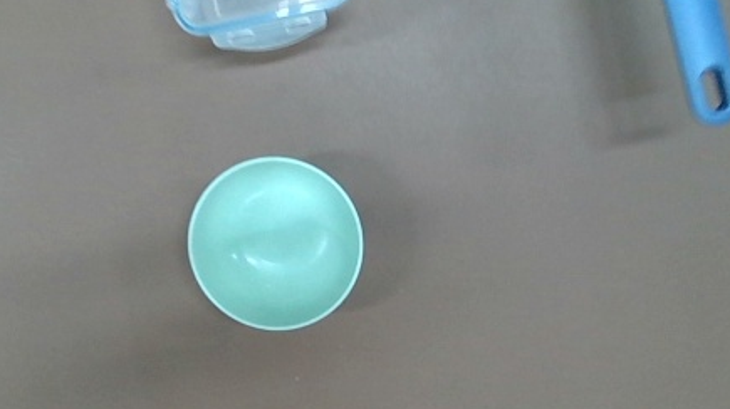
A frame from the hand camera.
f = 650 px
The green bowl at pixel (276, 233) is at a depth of 54.0 cm.
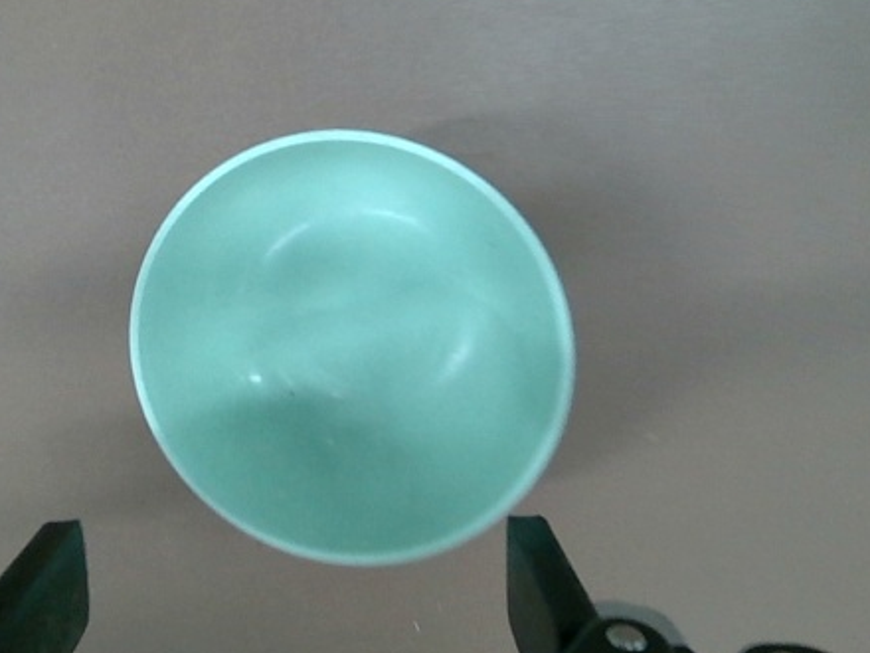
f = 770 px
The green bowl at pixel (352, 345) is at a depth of 27.9 cm.
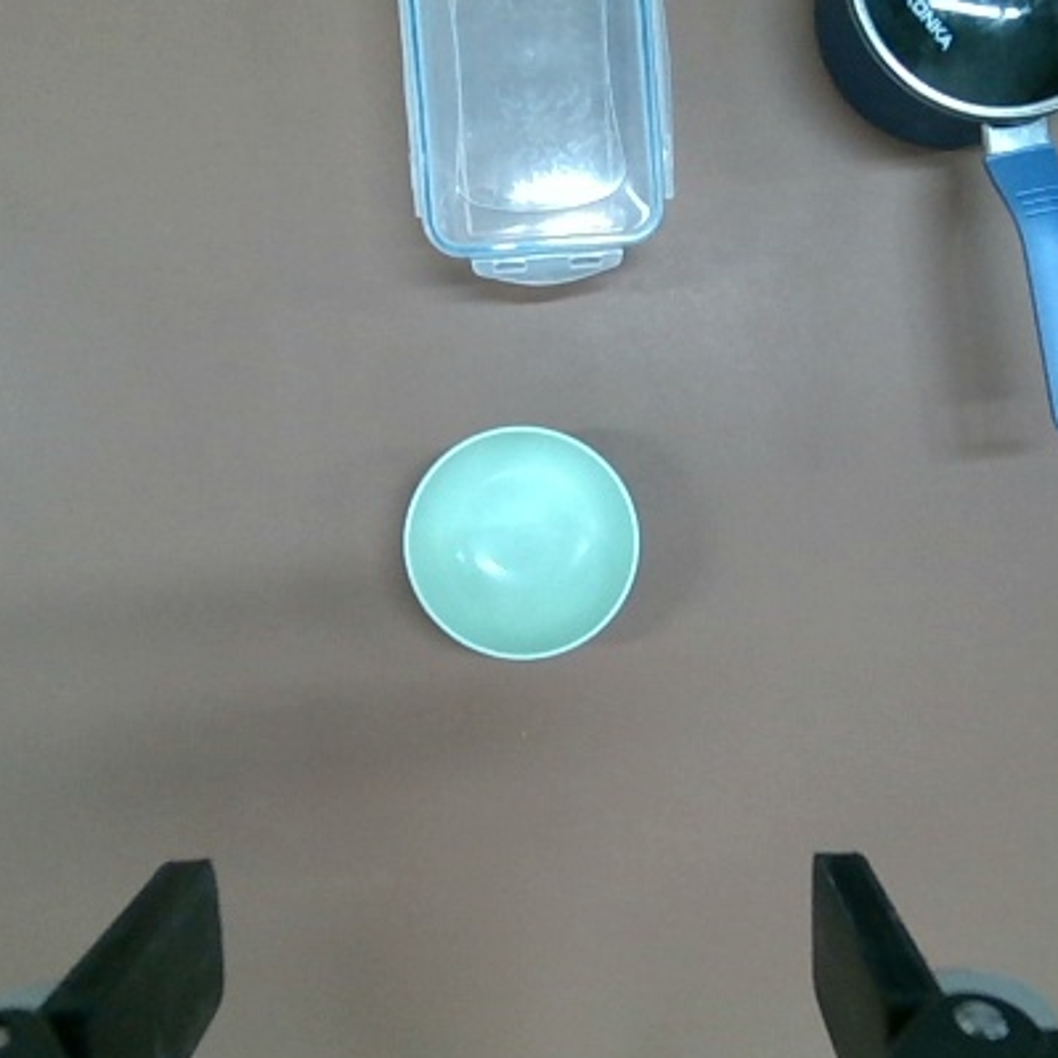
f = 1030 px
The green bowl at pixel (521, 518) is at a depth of 63.2 cm.
